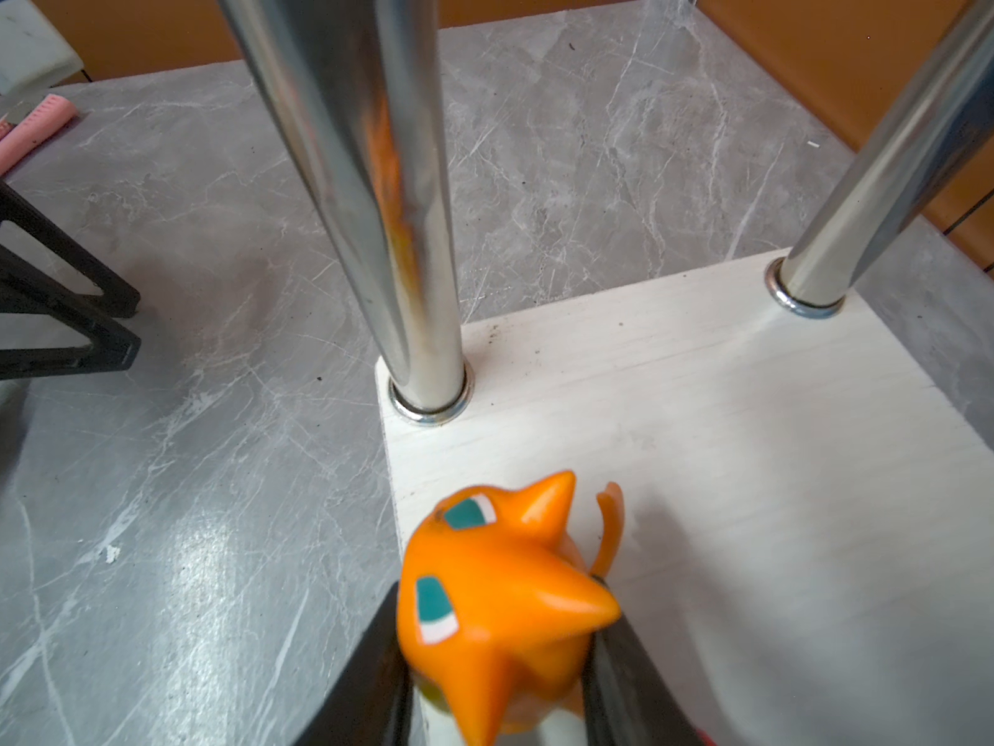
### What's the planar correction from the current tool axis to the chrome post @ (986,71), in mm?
You'd move 125 millimeters right and 101 millimeters up.

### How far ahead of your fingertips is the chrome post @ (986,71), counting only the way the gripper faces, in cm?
6.2 centimeters in the pointing direction.

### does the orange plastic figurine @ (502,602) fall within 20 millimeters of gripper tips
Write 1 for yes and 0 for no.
0

